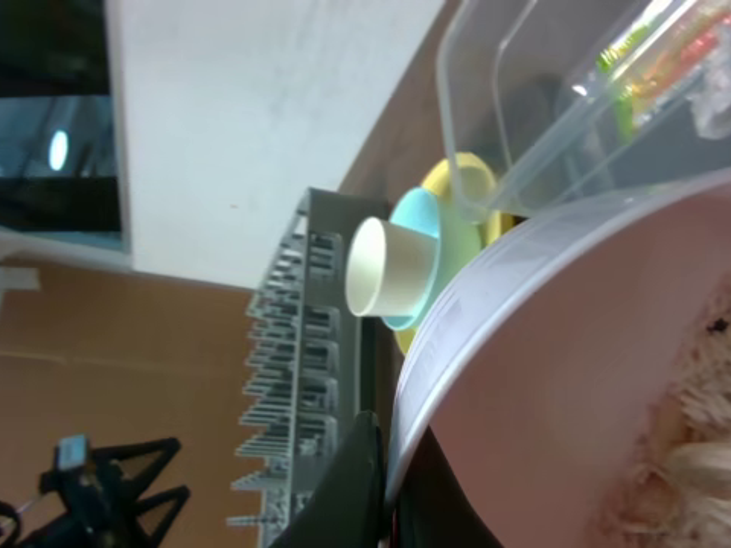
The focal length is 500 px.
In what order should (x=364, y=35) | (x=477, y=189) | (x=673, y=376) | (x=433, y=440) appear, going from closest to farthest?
(x=433, y=440) → (x=673, y=376) → (x=477, y=189) → (x=364, y=35)

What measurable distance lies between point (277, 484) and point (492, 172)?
68.7 cm

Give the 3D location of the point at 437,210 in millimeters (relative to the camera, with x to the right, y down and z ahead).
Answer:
(54, -47, 365)

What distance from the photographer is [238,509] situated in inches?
39.99

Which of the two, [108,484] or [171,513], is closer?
[108,484]

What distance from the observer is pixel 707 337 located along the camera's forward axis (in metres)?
0.141

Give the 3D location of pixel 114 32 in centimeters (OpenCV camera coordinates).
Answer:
(-31.5, -30.4, 62.9)

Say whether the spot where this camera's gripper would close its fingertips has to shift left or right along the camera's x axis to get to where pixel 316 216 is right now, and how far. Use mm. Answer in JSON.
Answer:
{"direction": "left", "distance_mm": 61}

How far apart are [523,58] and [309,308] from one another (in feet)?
1.119

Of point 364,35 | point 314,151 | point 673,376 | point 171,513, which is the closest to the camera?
point 673,376

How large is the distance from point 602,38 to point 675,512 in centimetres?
25.2

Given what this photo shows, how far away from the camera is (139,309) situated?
1.118 meters

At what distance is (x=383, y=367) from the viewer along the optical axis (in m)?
0.520

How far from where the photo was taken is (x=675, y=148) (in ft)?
0.641

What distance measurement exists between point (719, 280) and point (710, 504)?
0.066 m

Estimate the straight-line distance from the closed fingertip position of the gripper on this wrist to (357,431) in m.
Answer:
0.015

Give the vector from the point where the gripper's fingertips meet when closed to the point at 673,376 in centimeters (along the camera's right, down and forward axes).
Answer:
(9.2, -0.3, 5.4)

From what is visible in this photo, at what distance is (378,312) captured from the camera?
0.367 metres

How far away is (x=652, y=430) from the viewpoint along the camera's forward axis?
5.96 inches

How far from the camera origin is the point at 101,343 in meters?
1.057

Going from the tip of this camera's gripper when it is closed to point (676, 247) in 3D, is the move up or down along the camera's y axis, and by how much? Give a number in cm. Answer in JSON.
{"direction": "up", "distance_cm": 4.2}

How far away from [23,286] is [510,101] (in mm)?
1108

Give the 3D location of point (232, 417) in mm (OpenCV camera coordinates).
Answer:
(-291, 316, 1095)

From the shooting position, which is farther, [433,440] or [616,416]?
[616,416]

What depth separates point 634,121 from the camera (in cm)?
23.7

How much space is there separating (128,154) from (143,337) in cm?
43.8

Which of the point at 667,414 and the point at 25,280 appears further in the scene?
the point at 25,280
